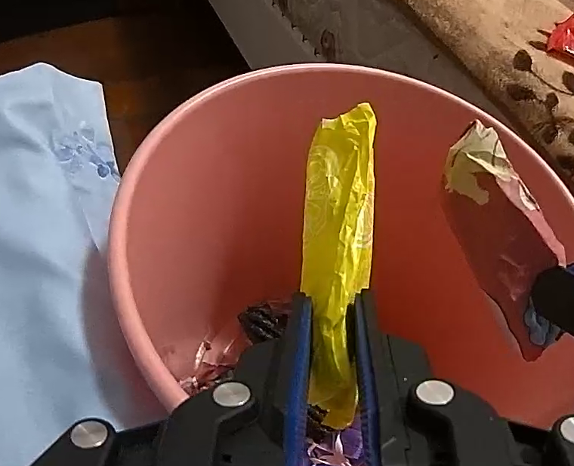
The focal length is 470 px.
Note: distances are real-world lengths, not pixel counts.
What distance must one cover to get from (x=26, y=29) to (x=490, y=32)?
3.878ft

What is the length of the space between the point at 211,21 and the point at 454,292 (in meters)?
1.107

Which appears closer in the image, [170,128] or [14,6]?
[170,128]

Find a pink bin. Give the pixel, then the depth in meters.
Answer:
(205, 176), 0.232 meters

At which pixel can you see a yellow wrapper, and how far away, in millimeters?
[339, 206], 127 millimeters

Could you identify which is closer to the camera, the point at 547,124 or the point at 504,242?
the point at 504,242

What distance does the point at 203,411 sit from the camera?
0.260 feet

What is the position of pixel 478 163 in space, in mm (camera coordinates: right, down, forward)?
(65, -23, 148)

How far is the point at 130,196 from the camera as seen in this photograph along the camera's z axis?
0.175 metres

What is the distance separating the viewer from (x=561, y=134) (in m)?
0.318

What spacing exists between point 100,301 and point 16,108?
13.4cm

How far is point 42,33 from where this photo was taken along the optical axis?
107.4cm

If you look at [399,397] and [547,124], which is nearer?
[399,397]

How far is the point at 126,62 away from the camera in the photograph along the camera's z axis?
3.398 ft

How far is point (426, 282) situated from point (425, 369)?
0.808 ft

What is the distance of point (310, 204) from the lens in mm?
132

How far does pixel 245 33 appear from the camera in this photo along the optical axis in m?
0.882

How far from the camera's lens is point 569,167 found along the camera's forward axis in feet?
1.026

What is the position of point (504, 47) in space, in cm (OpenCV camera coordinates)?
(19.1, -16.3, 35.7)
